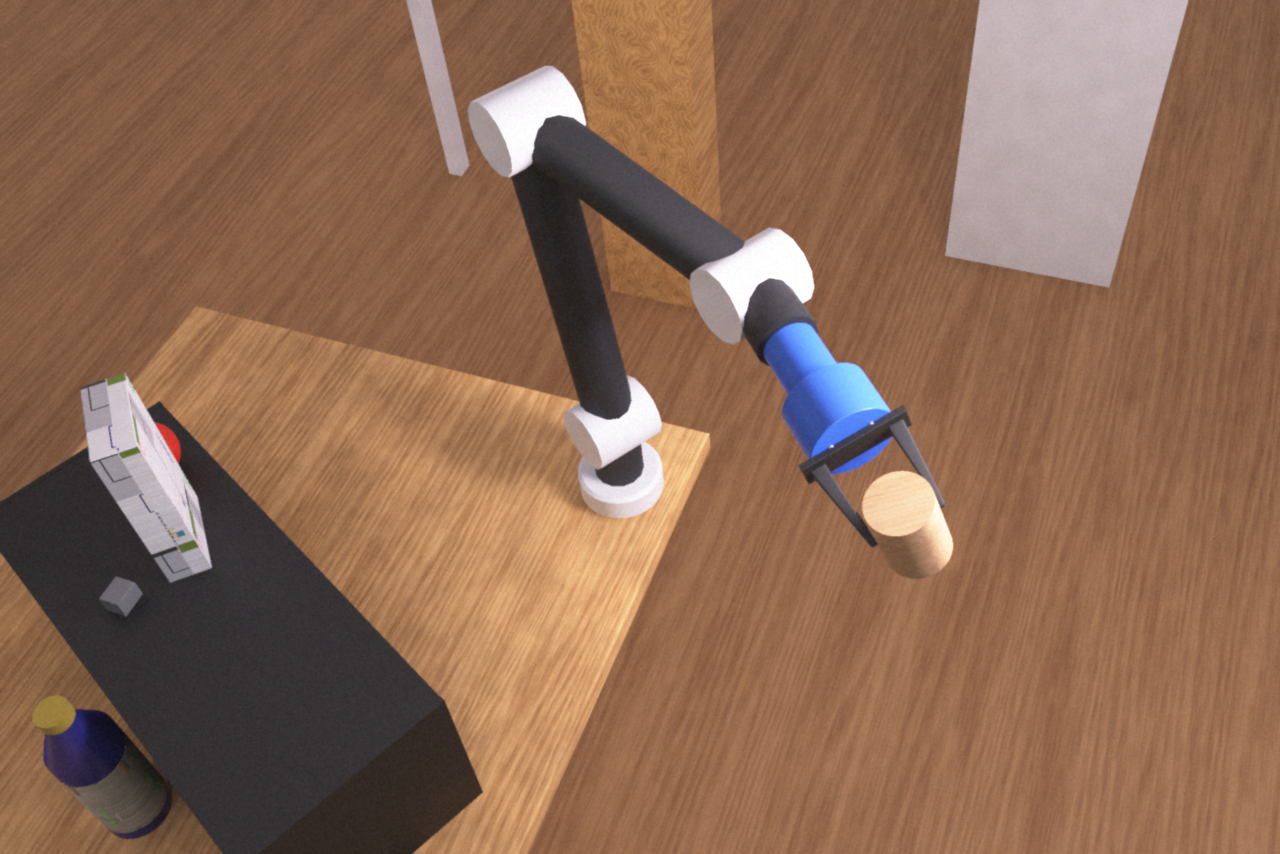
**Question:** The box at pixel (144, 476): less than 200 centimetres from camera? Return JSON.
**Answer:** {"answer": true}

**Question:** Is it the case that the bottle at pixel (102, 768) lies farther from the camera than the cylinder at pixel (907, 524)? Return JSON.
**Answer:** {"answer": true}

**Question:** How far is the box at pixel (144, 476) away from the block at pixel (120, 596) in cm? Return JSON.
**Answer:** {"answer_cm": 14.1}

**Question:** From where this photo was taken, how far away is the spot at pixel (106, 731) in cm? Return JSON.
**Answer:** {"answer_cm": 110.2}

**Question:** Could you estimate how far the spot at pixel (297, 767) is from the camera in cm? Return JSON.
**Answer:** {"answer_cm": 102.6}

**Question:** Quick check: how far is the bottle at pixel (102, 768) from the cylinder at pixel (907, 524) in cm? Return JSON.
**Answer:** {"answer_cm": 72.4}

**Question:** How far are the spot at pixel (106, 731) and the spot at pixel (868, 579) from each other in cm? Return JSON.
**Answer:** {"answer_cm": 131.7}

